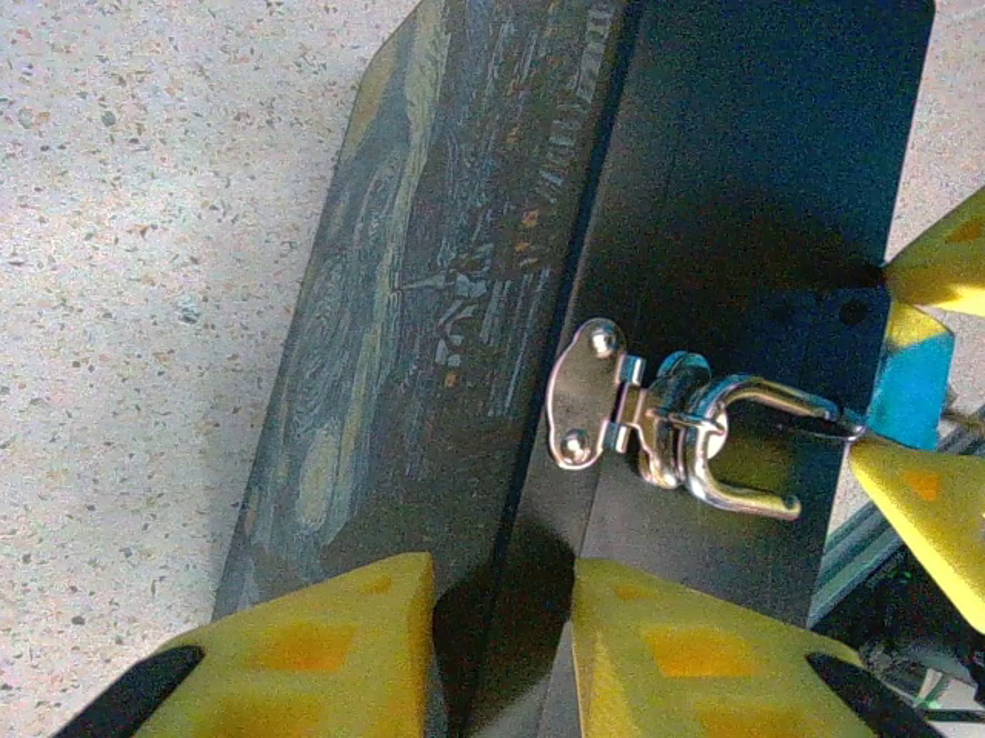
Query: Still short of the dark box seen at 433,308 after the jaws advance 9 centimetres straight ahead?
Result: No.
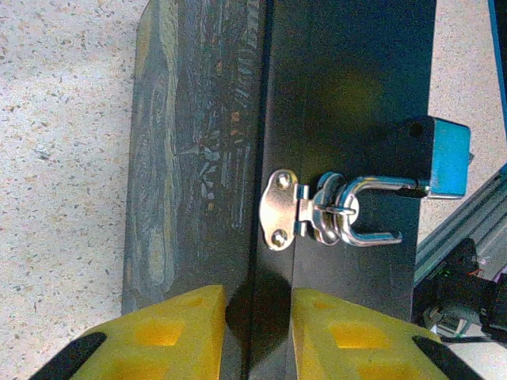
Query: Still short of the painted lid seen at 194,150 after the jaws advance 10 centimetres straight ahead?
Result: No.
